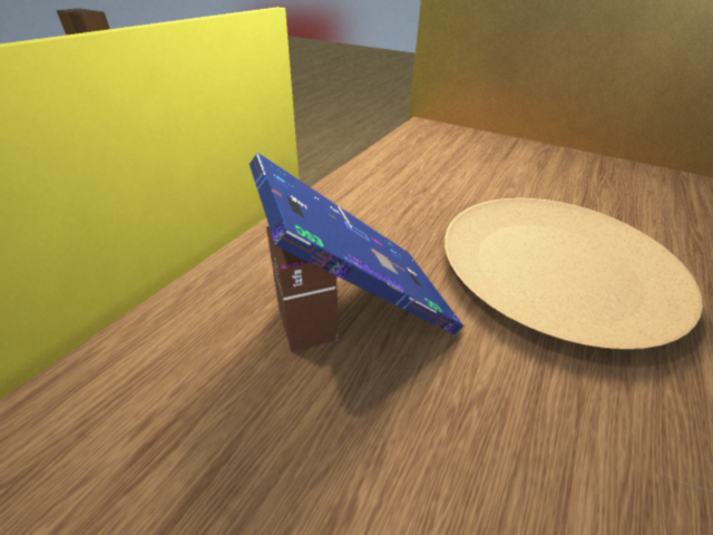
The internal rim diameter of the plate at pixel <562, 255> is 24 cm.
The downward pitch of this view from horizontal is 40 degrees.
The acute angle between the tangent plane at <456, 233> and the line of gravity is 63 degrees.
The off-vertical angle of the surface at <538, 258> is 90 degrees.
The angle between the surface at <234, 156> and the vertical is 0 degrees.
